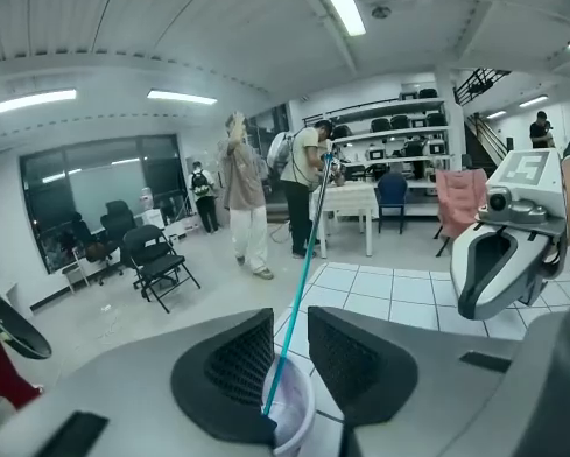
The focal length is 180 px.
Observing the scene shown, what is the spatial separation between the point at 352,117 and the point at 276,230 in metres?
2.436

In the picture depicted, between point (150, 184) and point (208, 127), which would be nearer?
point (150, 184)

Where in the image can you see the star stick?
(301, 282)

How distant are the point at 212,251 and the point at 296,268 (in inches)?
64.21

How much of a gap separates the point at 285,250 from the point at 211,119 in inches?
170.29

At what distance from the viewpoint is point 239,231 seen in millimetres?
1817

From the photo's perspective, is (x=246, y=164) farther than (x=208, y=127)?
No

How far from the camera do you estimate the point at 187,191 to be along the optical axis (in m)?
4.229

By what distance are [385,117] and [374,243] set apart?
224.1cm

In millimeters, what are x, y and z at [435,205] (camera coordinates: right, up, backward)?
(2563, 376, -2437)

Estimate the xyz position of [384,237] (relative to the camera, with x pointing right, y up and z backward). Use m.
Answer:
(1.372, -0.127, -2.246)

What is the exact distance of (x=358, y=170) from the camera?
3.387 m

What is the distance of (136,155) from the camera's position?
10.316ft

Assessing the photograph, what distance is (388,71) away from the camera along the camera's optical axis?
2.274 metres

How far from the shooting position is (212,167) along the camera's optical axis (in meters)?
4.166

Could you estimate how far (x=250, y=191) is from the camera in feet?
5.431

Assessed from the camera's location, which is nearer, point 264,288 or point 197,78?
point 264,288

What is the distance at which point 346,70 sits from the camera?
8.173ft
